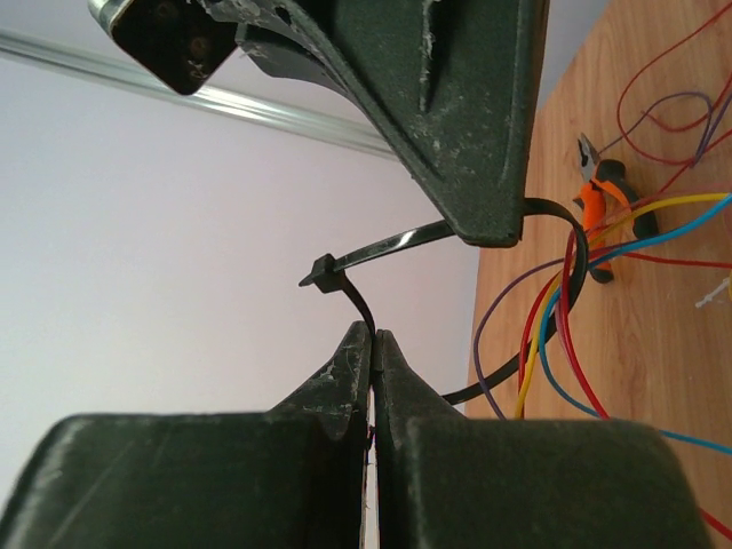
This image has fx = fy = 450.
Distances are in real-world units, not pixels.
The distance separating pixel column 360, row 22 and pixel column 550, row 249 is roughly 40.0 centimetres.
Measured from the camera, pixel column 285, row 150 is 78.9 centimetres away.
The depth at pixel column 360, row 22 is 11.2 centimetres.
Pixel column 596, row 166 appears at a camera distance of 36.0 centimetres.
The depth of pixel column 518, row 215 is 9.4 centimetres.
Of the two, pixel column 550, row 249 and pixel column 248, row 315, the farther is pixel column 248, row 315.
